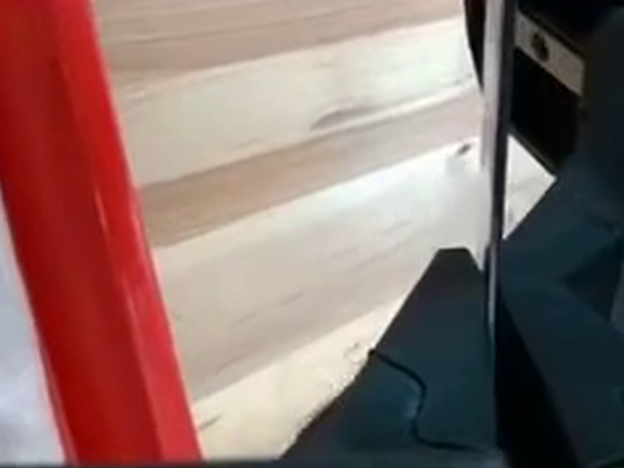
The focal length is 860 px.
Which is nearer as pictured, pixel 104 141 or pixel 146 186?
pixel 104 141

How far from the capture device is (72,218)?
0.206 meters

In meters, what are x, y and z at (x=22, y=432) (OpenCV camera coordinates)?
(-0.064, 0.044, 0.206)

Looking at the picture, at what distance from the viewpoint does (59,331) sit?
0.213 m

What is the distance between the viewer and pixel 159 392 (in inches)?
8.38

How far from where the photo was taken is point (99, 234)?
0.205m

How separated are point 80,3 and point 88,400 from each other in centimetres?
9.3

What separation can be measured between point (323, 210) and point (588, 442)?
211 millimetres

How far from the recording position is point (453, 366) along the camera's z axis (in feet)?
0.246

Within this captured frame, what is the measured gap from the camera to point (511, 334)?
0.275 ft

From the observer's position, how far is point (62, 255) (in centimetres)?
20.9

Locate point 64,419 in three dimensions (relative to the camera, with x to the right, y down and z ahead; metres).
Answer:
(-0.057, 0.043, 0.217)

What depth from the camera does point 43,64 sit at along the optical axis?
198 millimetres

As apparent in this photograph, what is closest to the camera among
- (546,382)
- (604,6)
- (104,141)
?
(546,382)

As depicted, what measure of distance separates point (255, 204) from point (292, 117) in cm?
3.0

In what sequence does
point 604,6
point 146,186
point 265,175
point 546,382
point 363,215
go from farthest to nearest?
point 363,215 > point 265,175 > point 146,186 > point 604,6 > point 546,382

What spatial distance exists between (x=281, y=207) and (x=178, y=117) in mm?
43

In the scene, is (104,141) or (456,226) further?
(456,226)

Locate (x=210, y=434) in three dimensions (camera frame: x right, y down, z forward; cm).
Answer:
(-2.7, 5.5, 25.1)

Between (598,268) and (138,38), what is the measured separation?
15.3 centimetres

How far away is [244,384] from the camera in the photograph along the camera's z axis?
257 millimetres

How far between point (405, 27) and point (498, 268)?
8.19 inches
